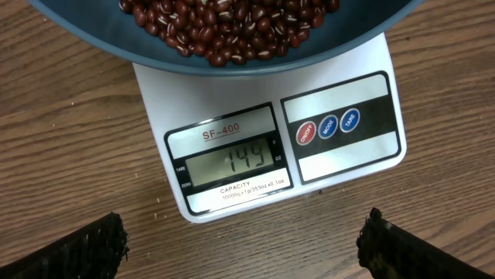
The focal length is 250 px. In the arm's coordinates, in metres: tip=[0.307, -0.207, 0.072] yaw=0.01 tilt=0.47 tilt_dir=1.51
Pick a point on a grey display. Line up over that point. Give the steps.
Grey display: at (232, 161)
Going straight down, the gripper lands at: (243, 194)
Error right in the image ≈ -0.007 m
Error up in the image ≈ 0.021 m
Image right, in the arm's axes = (cos(yaw), sin(yaw)) = (cos(0.01), sin(0.01)) = (1.000, 0.010)
Image up, in the arm's axes = (-sin(yaw), cos(yaw)) = (-0.010, 1.000)
Move = error right × image right + error up × image up = -0.007 × (1.000, 0.010) + 0.021 × (-0.010, 1.000) = (-0.007, 0.021) m
Goal = tip + move = (0.307, -0.207) + (-0.007, 0.021) = (0.300, -0.186) m
Length of the move = √((-0.007)² + 0.021²) = 0.022 m
Lined up before moving (within 0.02 m)? 0.022 ≥ 0.02, so no
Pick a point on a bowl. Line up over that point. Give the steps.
Bowl: at (93, 39)
Going straight down, the gripper lands at: (243, 194)
Error right in the image ≈ -0.043 m
Error up in the image ≈ 0.061 m
Image right, in the arm's axes = (cos(yaw), sin(yaw)) = (cos(0.01), sin(0.01)) = (1.000, 0.010)
Image up, in the arm's axes = (-sin(yaw), cos(yaw)) = (-0.010, 1.000)
Move = error right × image right + error up × image up = -0.043 × (1.000, 0.010) + 0.061 × (-0.010, 1.000) = (-0.044, 0.061) m
Goal = tip + move = (0.307, -0.207) + (-0.044, 0.061) = (0.263, -0.146) m
Length of the move = √((-0.044)² + 0.061²) = 0.075 m
Lined up before moving (within 0.02 m)? 0.075 ≥ 0.02, so no
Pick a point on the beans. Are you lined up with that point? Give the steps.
Beans: at (224, 31)
Going straight down, the gripper lands at: (243, 194)
Error right in the image ≈ -0.010 m
Error up in the image ≈ 0.086 m
Image right, in the arm's axes = (cos(yaw), sin(yaw)) = (cos(0.01), sin(0.01)) = (1.000, 0.010)
Image up, in the arm's axes = (-sin(yaw), cos(yaw)) = (-0.010, 1.000)
Move = error right × image right + error up × image up = -0.010 × (1.000, 0.010) + 0.086 × (-0.010, 1.000) = (-0.011, 0.086) m
Goal = tip + move = (0.307, -0.207) + (-0.011, 0.086) = (0.296, -0.121) m
Length of the move = √((-0.011)² + 0.086²) = 0.087 m
Lined up (within 0.02 m)? 0.087 ≥ 0.02, so no
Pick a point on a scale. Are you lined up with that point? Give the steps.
Scale: at (347, 167)
Going straight down, the gripper lands at: (243, 194)
Error right in the image ≈ 0.067 m
Error up in the image ≈ 0.016 m
Image right, in the arm's axes = (cos(yaw), sin(yaw)) = (cos(0.01), sin(0.01)) = (1.000, 0.010)
Image up, in the arm's axes = (-sin(yaw), cos(yaw)) = (-0.010, 1.000)
Move = error right × image right + error up × image up = 0.067 × (1.000, 0.010) + 0.016 × (-0.010, 1.000) = (0.067, 0.017) m
Goal = tip + move = (0.307, -0.207) + (0.067, 0.017) = (0.374, -0.190) m
Length of the move = √(0.067² + 0.017²) = 0.069 m
Lined up (within 0.02 m)? 0.069 ≥ 0.02, so no
